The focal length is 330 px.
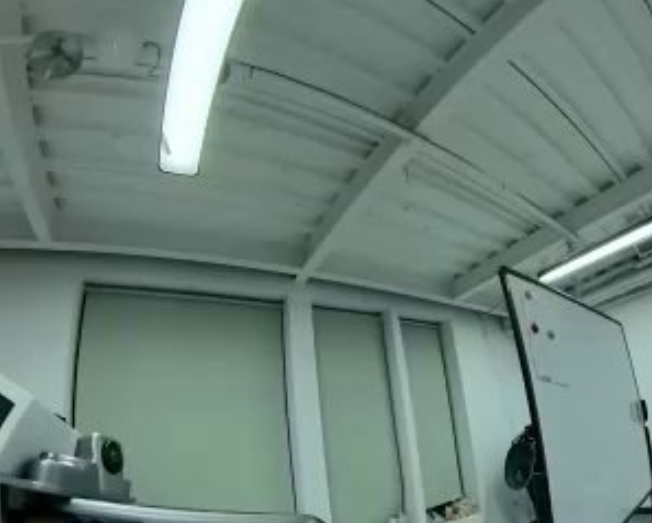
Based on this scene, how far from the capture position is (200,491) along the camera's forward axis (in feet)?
6.73

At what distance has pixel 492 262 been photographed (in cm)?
317.3

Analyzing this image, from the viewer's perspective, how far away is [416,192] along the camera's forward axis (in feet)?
8.13

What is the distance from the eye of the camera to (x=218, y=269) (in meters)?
2.84

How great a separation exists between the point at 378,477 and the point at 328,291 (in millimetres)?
1837

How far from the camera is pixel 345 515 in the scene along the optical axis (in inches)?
89.48

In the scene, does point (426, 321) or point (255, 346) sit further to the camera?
point (426, 321)

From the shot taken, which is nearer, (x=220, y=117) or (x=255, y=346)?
(x=220, y=117)

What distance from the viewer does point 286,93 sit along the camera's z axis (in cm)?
180.4

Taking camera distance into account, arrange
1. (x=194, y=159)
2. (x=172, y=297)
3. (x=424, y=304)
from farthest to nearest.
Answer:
(x=424, y=304) → (x=172, y=297) → (x=194, y=159)

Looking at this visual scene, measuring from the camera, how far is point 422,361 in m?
3.43

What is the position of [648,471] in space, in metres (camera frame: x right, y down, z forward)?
(1.591, 0.901, 0.938)

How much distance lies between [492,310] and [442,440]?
5.944ft

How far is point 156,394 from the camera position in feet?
7.60

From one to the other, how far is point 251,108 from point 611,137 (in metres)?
2.26

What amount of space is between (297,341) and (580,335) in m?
2.18

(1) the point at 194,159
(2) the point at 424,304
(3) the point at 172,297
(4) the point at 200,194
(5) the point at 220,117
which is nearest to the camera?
(1) the point at 194,159

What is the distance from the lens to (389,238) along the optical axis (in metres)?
2.96

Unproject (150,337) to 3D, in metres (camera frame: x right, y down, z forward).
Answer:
(-1.411, 0.526, 2.523)

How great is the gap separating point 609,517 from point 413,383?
264.8 centimetres

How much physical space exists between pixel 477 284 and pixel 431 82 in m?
2.23

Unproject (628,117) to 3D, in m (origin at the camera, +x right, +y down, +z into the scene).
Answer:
(1.849, -1.102, 1.699)
